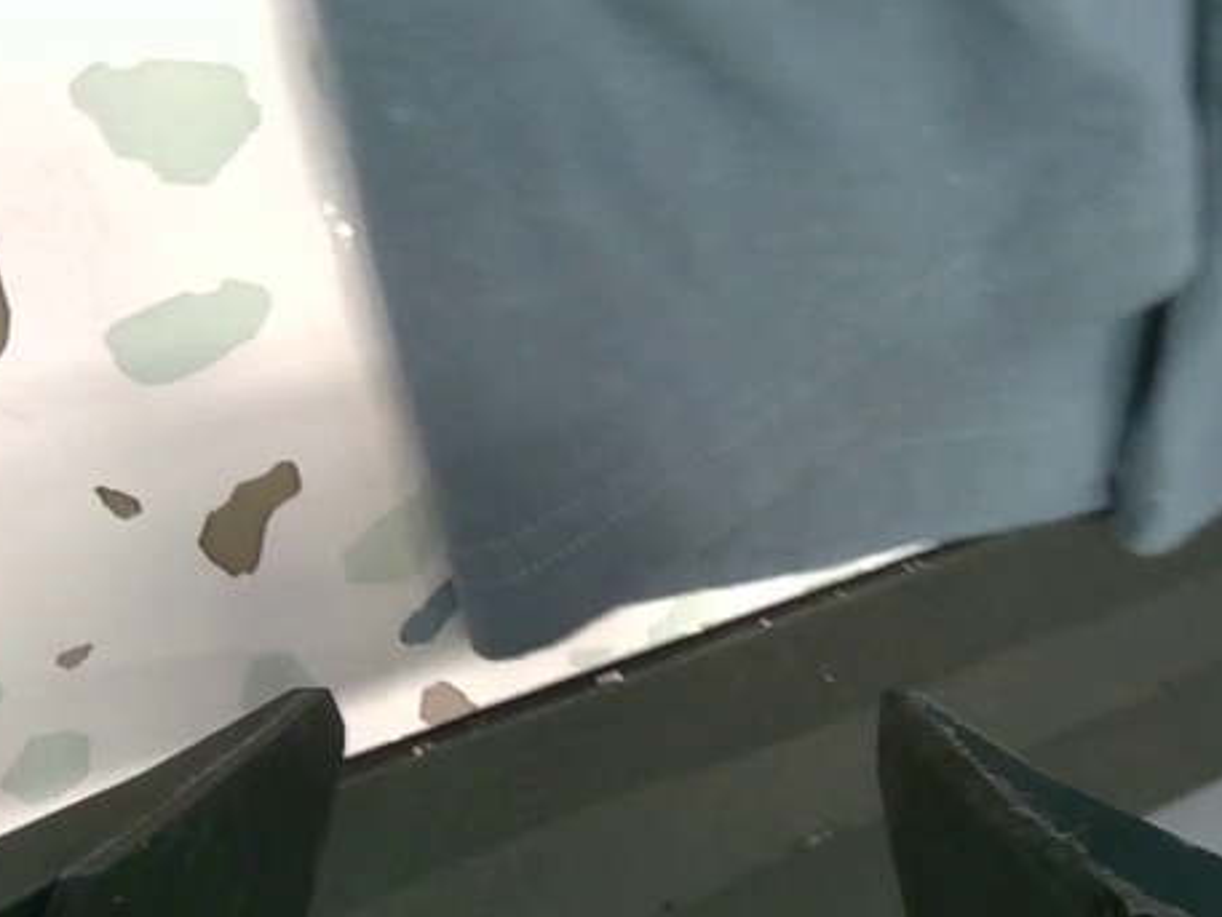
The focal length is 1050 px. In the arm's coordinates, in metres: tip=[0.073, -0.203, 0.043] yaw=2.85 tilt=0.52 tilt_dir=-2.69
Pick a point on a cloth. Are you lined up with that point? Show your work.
Cloth: at (819, 225)
Spot straight below the gripper: (537, 606)
Gap right in the picture ≈ 0.051 m
Gap up in the picture ≈ 0.057 m
Picture right, in the arm's axes = (cos(yaw), sin(yaw)) = (cos(2.85), sin(2.85)) = (-0.958, 0.287)
Picture up, in the arm's axes = (-sin(yaw), cos(yaw)) = (-0.287, -0.958)
Move = gap right * picture right + gap up * picture up = 0.051 * (-0.958, 0.287) + 0.057 * (-0.287, -0.958) = (-0.065, -0.040) m
Goal = tip + move = (0.073, -0.203) + (-0.065, -0.040) = (0.008, -0.243) m
Length of the move = sqrt((-0.065)^2 + (-0.040)^2) = 0.076 m
Lined up (within 0.02 m)? 0.076 >= 0.02, so no
